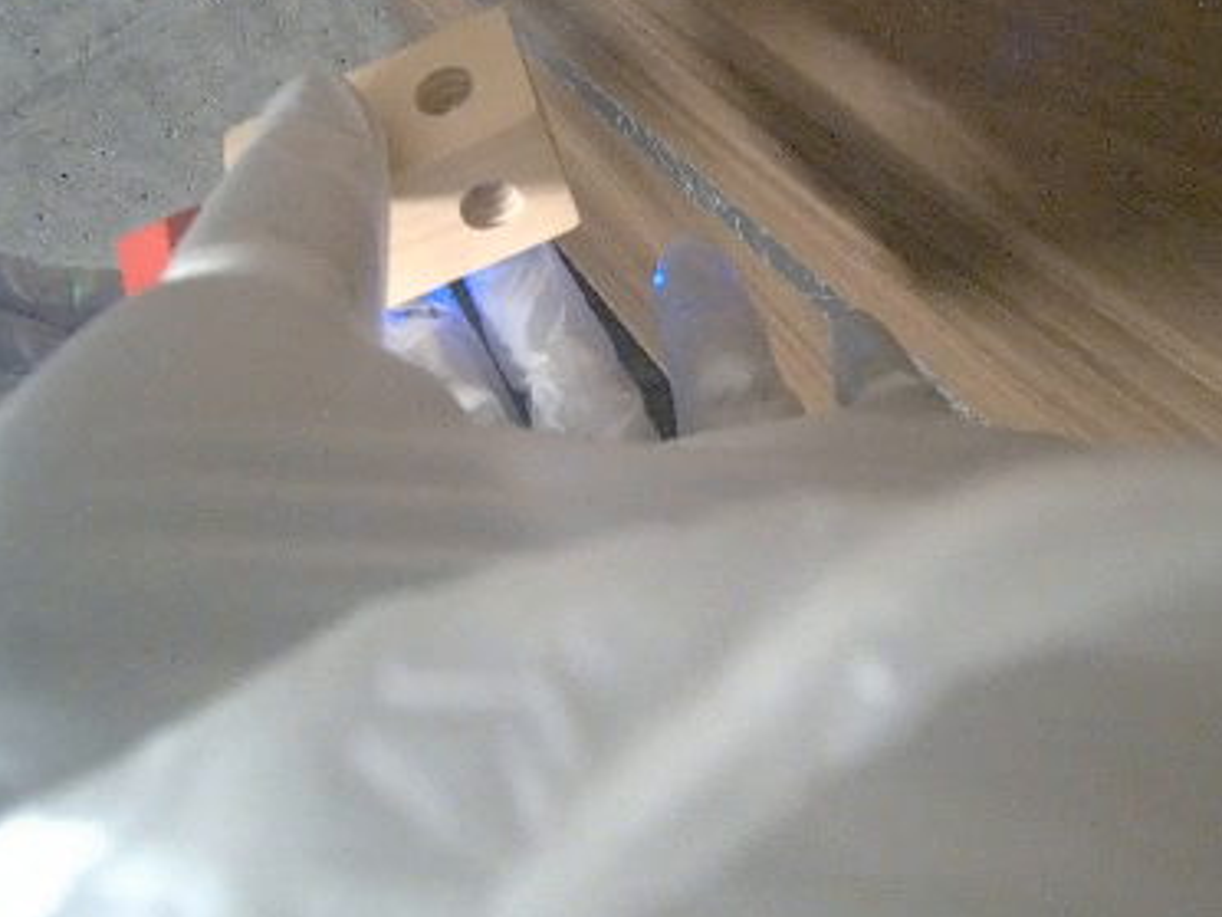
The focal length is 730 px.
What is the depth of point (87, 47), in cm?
62.5
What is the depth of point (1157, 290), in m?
0.14
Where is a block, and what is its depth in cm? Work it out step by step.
Location: (454, 146)
Edges: (410, 46), (484, 263)
Apparent size = sqrt((484 - 410)^2 + (263 - 46)^2) = 229 px
Actual size: about 3.9 cm
Depth = focal length * actual size / apparent size = 730 * 3.9 / 229 = 12.4 cm
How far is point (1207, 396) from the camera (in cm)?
14.5
